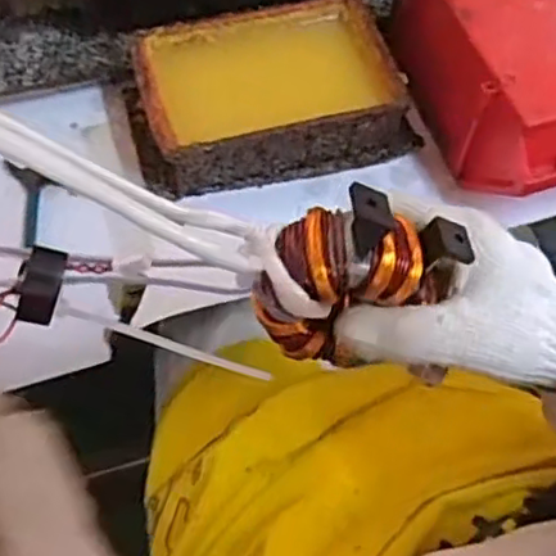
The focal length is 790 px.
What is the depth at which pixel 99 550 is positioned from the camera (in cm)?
27.6

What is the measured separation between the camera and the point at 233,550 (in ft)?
1.698

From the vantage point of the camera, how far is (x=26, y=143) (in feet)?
0.895

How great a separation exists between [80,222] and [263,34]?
0.714 feet

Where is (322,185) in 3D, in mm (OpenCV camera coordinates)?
(38, -78, 655)

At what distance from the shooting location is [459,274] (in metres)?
0.356

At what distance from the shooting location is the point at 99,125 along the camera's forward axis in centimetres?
67.2

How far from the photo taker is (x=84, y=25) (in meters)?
0.718

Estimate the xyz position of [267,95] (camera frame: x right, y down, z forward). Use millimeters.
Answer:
(-8, -145, 615)

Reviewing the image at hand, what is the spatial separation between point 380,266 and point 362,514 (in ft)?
0.737

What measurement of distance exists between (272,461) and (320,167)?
246mm

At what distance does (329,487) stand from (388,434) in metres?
0.053

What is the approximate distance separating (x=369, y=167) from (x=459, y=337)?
33.5cm

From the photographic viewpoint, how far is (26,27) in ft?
2.355

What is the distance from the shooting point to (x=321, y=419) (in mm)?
545

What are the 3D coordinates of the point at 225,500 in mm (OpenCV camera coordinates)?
(-33, 141, 522)

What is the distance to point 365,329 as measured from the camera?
344mm
